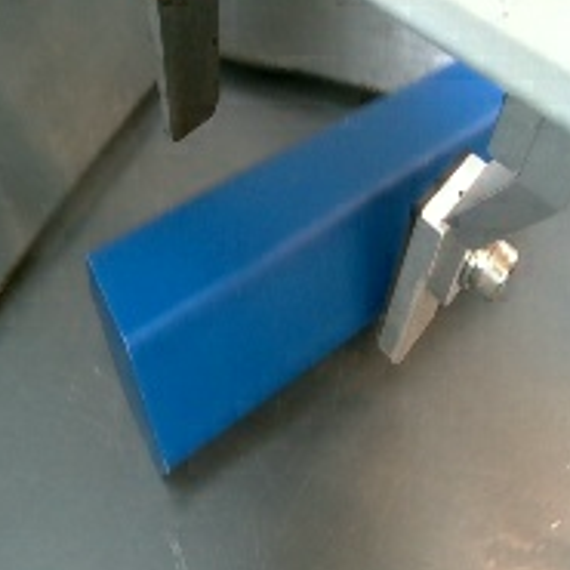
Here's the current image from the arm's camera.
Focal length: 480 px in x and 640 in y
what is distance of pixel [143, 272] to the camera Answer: 0.112 metres
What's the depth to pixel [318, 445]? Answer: 0.141 metres
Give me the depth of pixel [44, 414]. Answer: 0.142 metres
